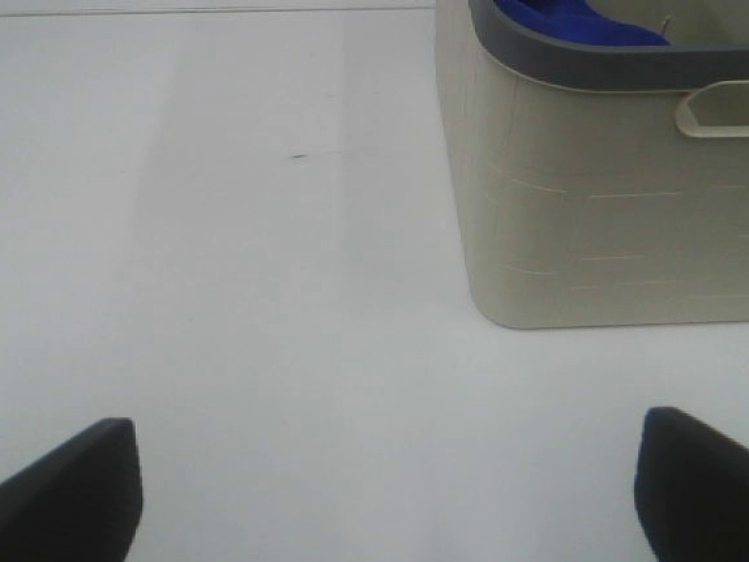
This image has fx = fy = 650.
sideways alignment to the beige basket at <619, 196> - right 12.0 cm
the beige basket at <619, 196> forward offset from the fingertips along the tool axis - 21.4 cm
